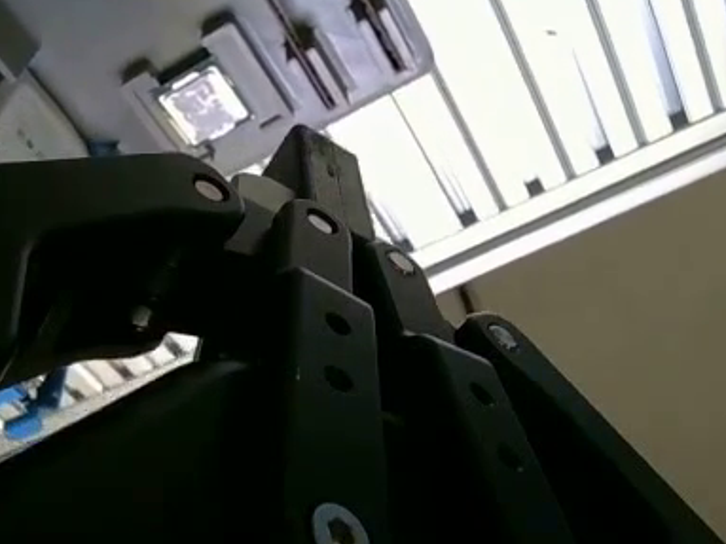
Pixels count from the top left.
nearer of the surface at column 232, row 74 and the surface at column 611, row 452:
the surface at column 611, row 452
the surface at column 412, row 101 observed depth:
379 mm
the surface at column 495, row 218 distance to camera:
429 mm
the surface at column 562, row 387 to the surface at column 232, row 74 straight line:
269 mm
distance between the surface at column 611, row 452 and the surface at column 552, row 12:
301 mm
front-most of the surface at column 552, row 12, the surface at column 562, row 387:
the surface at column 562, row 387
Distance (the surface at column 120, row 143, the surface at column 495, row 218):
209 mm
